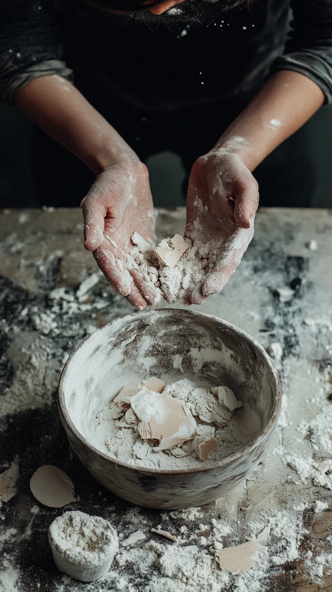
point (148, 271) to the dough flake on table seen at (238, 557) dist - 33 cm.
the dough flake on table seen at (238, 557) depth (from camera) - 65 cm.
point (2, 307) depth estimate - 96 cm.
the small ceramic cup z distance from camera - 63 cm.
closer to camera (point (148, 271) vs point (164, 54)) - Point (148, 271).
point (330, 320) depth from viewpoint - 93 cm.
true distance the small ceramic cup seen at (82, 545) to point (164, 54) - 67 cm.
est. distance point (330, 320) to point (2, 307) - 46 cm.
